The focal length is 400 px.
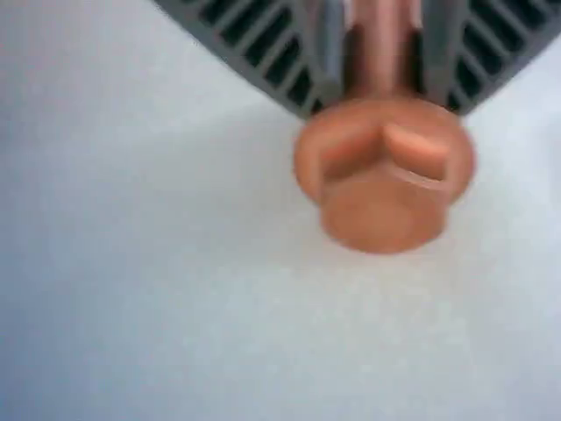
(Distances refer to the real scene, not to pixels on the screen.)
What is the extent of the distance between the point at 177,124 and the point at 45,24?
0.043 meters

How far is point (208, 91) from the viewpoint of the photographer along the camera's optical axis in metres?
0.109

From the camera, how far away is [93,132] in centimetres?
12.2

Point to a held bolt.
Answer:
[384,176]

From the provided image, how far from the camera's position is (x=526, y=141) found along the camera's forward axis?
10.1 cm

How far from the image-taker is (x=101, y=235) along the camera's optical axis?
14.1cm

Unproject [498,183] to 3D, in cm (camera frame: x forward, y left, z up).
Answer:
(10.7, -6.1, 0.6)

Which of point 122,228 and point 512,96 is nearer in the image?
point 512,96

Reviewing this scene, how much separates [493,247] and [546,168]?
0.086 feet

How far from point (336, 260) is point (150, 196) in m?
0.063

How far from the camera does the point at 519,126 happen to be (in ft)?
0.326

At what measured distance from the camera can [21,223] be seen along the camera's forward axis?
145mm

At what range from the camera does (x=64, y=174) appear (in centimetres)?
13.1

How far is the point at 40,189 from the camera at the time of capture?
13.6cm

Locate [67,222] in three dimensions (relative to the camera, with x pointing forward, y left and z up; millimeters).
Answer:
(141, 72, -6)

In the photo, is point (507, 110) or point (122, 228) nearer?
point (507, 110)

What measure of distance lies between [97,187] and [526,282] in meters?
0.137
